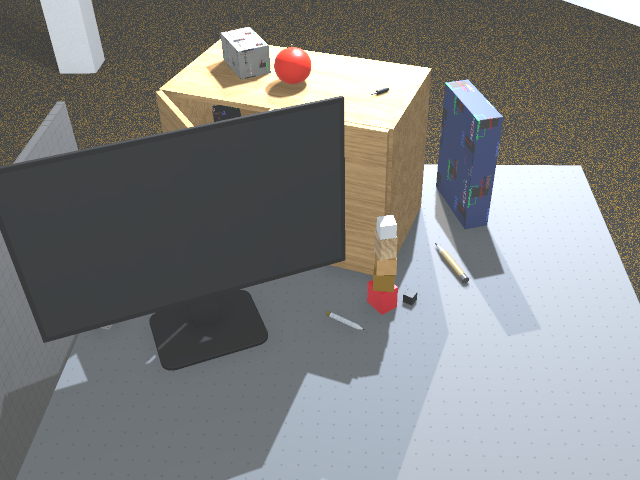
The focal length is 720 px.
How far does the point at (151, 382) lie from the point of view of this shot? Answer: About 138 cm.
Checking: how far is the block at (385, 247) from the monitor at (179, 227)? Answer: They're about 40 cm apart.
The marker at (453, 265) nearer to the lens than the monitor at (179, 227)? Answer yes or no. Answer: No
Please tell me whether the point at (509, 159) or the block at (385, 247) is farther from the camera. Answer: Looks like the point at (509, 159).
